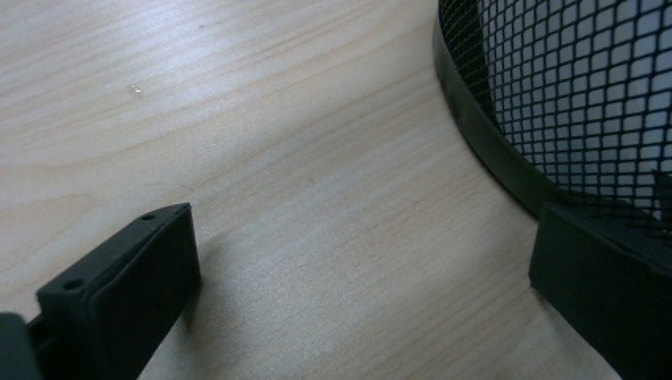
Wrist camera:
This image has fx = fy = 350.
Which is closer: the point at (335, 265), the point at (308, 57)?
point at (335, 265)
Let me know the depth of the point at (263, 140). I need it in metres.
0.140
Let me know the depth of the point at (170, 51). I need it in metres.
0.158
So how far away from us is the point at (200, 206) in this picture? I need it in metres.
0.128
Tell me the distance from the camera to the point at (344, 149). I need it in metres.
0.140
